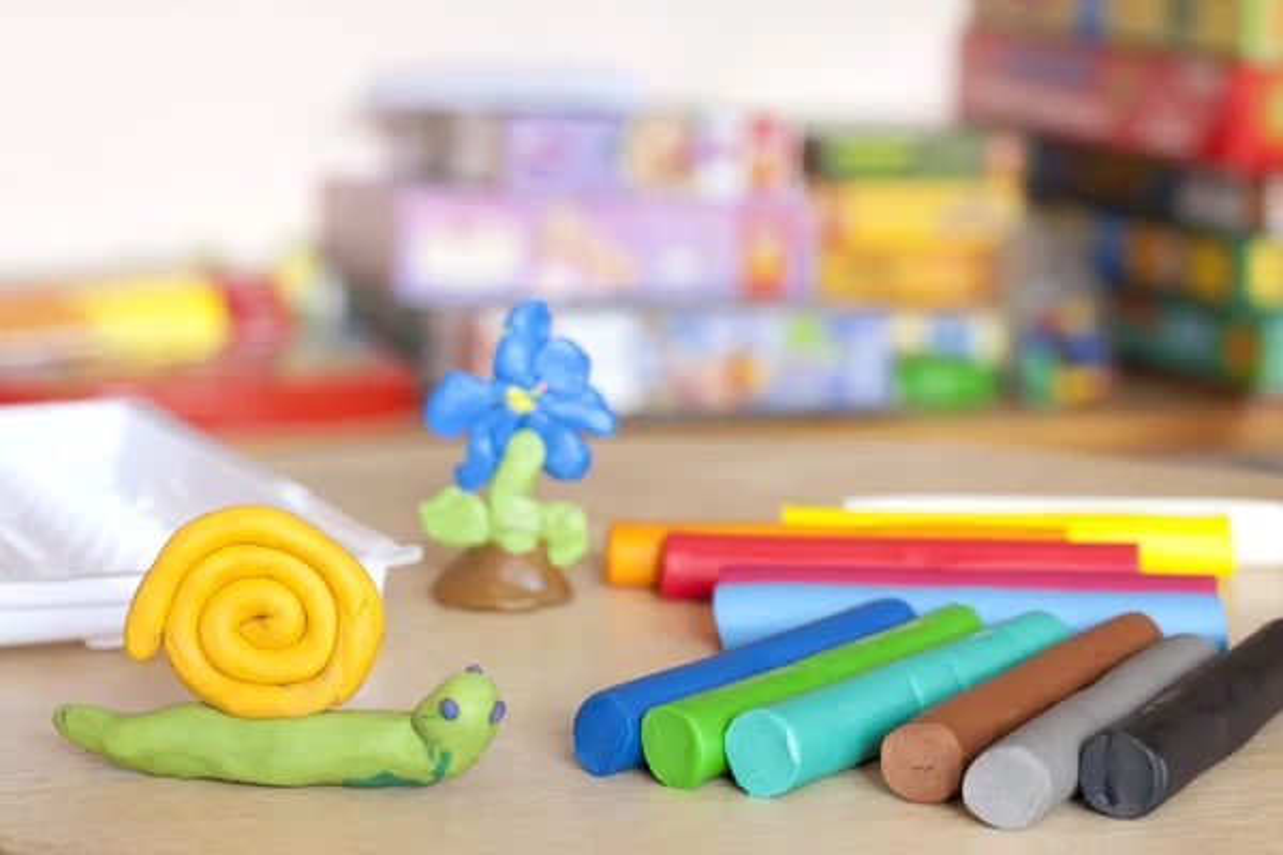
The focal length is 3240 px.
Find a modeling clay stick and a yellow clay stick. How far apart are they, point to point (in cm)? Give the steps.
Modeling clay stick: pixel (986, 601), depth ≈ 58.3 cm
Yellow clay stick: pixel (1076, 526), depth ≈ 63.5 cm
Difference across the image ≈ 2.6 cm
Depth difference = 63.5 - 58.3 = 5.2 cm
Straight-line distance = √(difference across the image² + depth difference²) = √(2.6² + 5.2²) = 5.8 cm
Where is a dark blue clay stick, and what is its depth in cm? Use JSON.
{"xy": [713, 672], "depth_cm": 53.7}
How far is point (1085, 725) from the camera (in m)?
0.513
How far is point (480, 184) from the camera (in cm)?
94.2
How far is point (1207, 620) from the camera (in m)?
0.578
